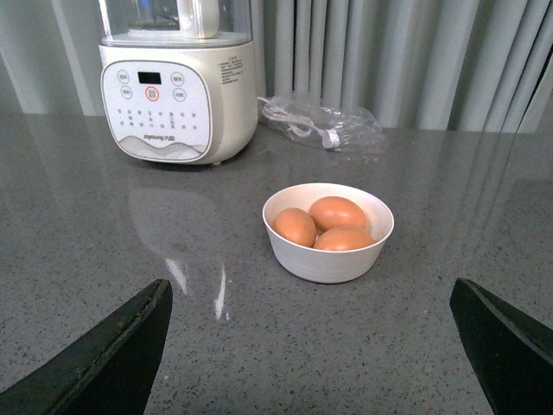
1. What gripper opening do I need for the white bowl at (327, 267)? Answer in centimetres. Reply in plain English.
The span of the white bowl at (327, 267) from edge to edge is 10.6 cm.
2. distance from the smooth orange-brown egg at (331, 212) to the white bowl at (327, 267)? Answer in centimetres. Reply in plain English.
The estimated distance from the white bowl at (327, 267) to the smooth orange-brown egg at (331, 212) is 7.2 cm.
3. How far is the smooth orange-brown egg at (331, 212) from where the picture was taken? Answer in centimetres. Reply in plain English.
Looking through the camera, the smooth orange-brown egg at (331, 212) is about 33.3 cm away.
